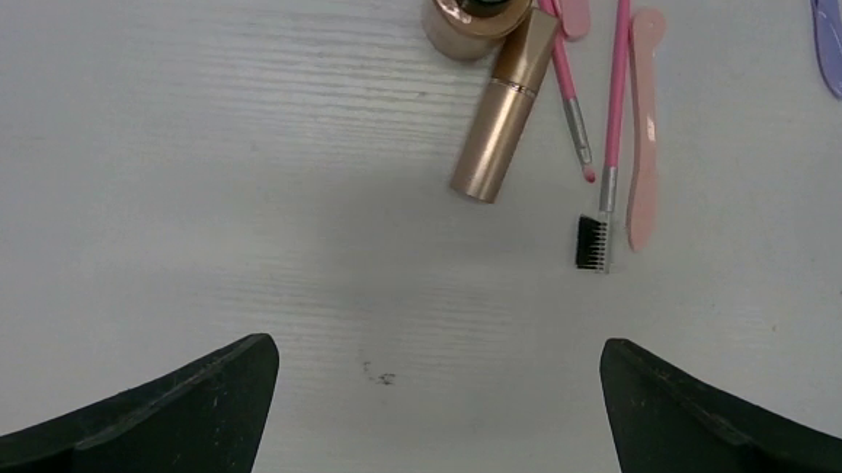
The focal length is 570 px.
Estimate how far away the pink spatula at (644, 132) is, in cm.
24.9
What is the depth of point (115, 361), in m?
0.25
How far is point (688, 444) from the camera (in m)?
0.09
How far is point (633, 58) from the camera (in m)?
0.25
